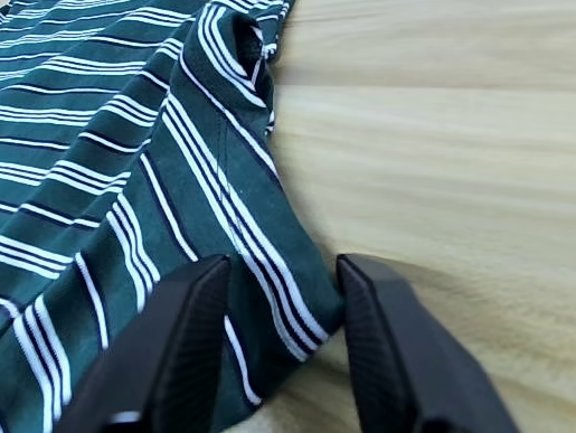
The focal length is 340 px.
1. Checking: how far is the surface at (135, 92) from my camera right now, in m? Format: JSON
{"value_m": 0.164}
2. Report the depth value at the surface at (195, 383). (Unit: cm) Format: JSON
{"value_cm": 6.9}
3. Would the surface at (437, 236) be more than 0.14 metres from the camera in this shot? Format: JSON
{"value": false}
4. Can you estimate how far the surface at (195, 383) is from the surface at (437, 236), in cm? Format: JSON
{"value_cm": 7.8}
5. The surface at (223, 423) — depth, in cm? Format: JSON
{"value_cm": 9.7}
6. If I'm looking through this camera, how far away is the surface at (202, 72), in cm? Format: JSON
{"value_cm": 14.0}
